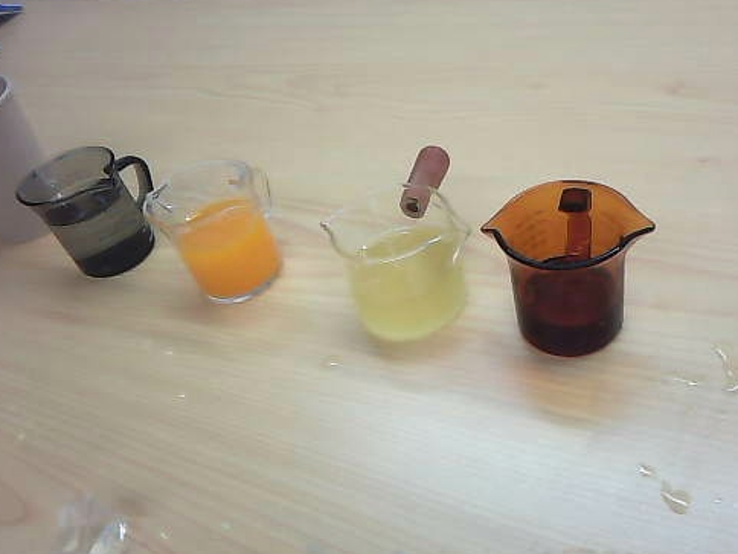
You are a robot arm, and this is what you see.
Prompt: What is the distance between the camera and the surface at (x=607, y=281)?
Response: 28.3 centimeters

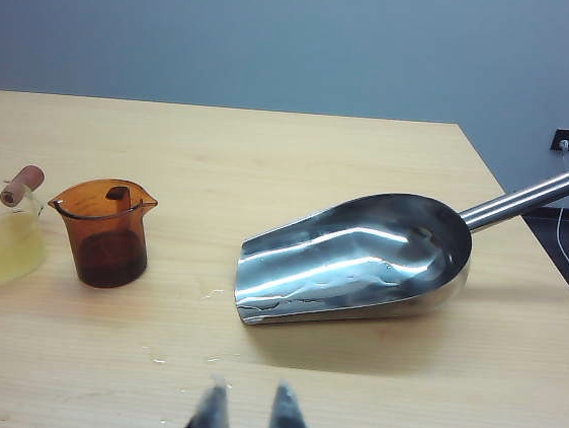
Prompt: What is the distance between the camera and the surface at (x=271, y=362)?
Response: 28.4 centimeters

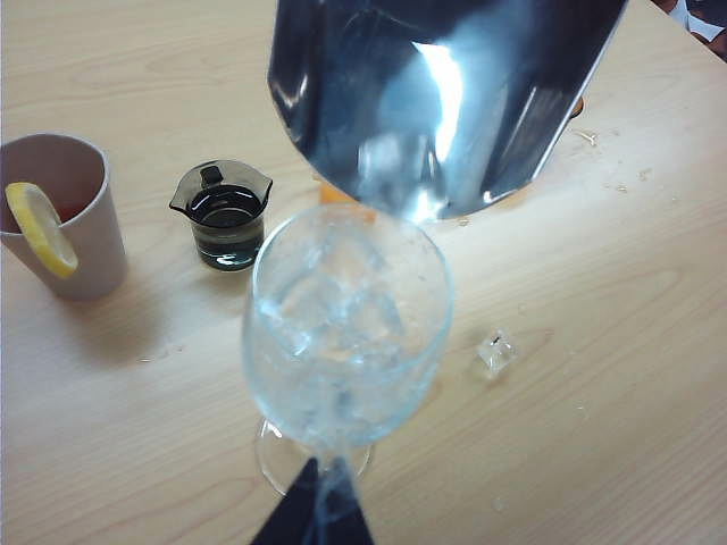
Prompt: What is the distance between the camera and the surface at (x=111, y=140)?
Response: 43.1 centimeters

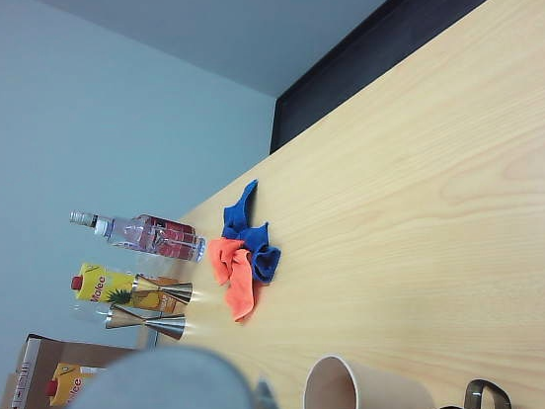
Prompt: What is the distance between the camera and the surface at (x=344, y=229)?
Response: 56.3 centimeters

